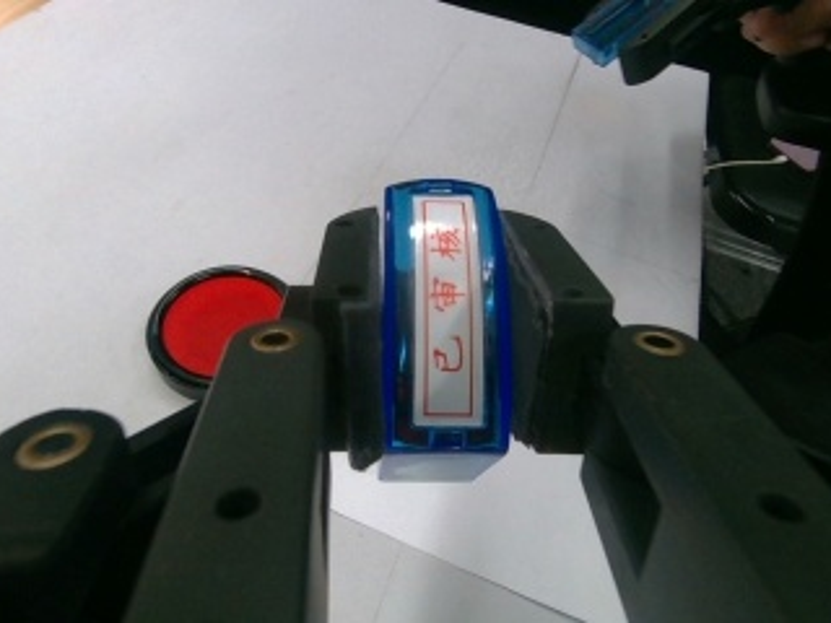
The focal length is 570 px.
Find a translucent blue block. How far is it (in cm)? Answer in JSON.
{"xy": [445, 258], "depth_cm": 8.9}
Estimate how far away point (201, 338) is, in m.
0.247
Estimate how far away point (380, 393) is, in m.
0.088
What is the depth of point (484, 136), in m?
0.382
